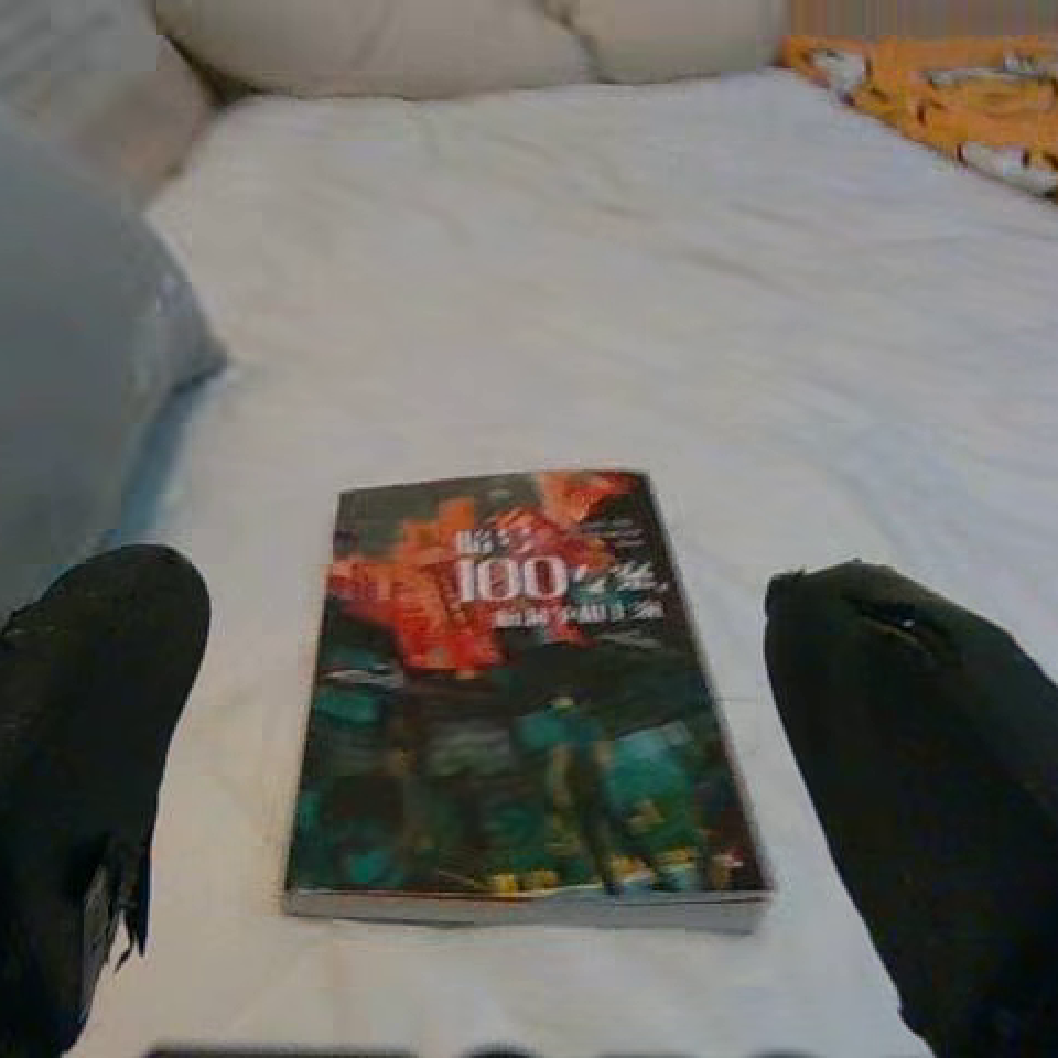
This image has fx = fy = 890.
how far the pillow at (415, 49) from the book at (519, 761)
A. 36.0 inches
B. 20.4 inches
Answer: A. 36.0 inches
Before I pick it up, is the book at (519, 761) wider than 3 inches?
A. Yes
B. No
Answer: A. Yes
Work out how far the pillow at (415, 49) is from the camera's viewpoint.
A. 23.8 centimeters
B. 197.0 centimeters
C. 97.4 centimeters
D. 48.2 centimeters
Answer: C. 97.4 centimeters
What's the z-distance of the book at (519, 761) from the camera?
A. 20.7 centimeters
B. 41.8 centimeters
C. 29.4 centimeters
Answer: C. 29.4 centimeters
